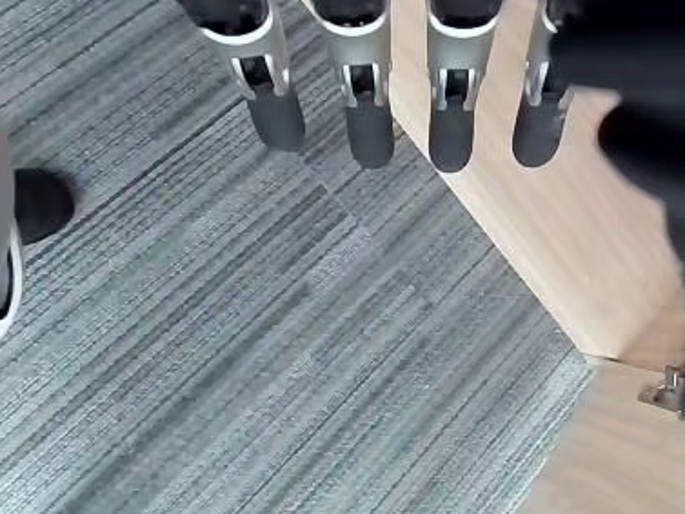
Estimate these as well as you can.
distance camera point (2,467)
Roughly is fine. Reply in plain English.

From the lens, point (2,467) is about 0.55 m away.

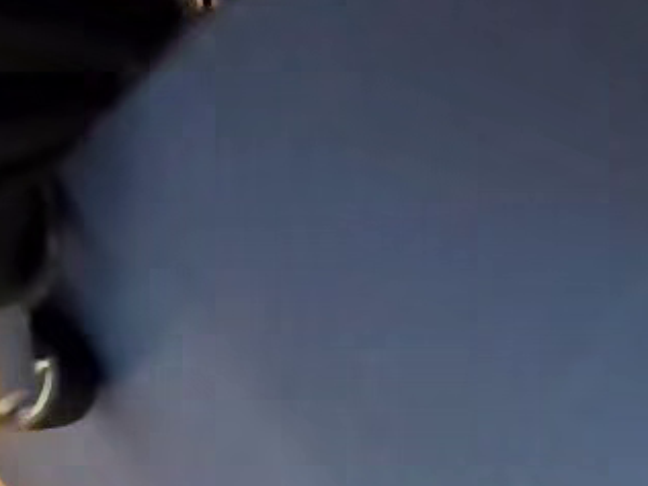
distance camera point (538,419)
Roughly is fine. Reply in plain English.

From the lens, point (538,419) is about 0.06 m away.

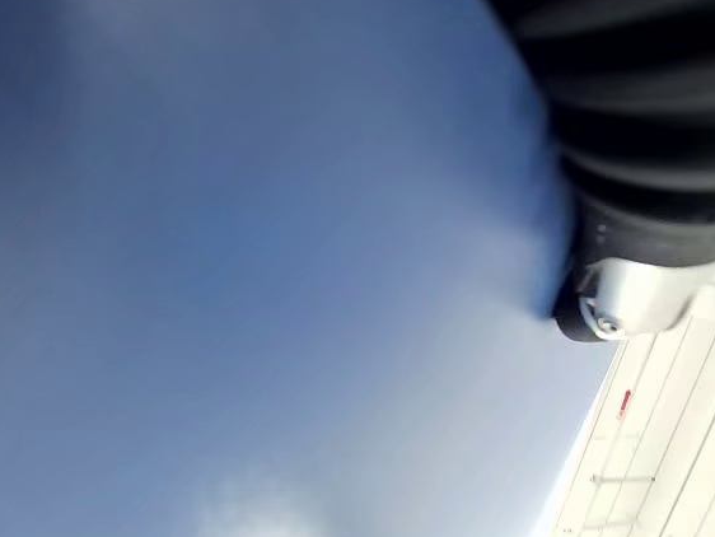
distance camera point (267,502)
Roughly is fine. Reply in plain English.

From the lens, point (267,502) is about 0.10 m away.

